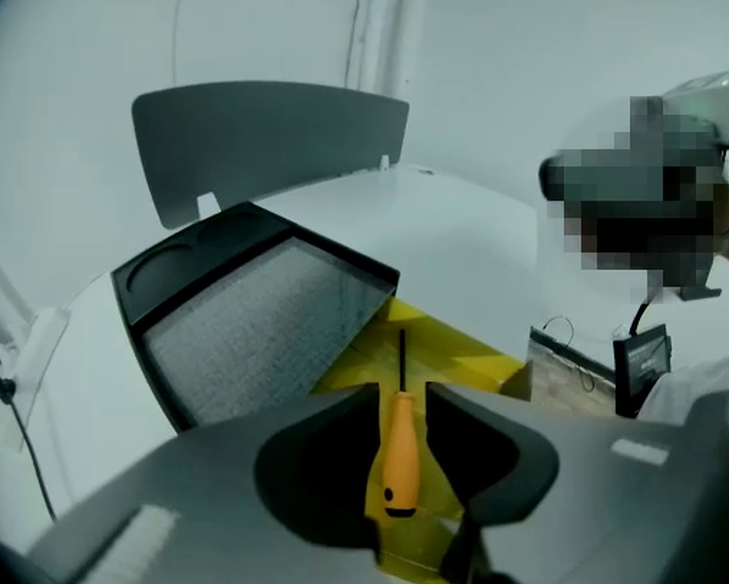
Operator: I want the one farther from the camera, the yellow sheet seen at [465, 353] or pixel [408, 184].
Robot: Pixel [408, 184]
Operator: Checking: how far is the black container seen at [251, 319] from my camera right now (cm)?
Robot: 17.5 centimeters
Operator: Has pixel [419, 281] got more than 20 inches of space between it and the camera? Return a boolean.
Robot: False
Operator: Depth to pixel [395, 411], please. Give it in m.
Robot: 0.161 meters
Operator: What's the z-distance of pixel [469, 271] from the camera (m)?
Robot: 0.334 meters
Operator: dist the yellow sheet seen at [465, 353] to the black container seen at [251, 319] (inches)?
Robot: 7.9 inches
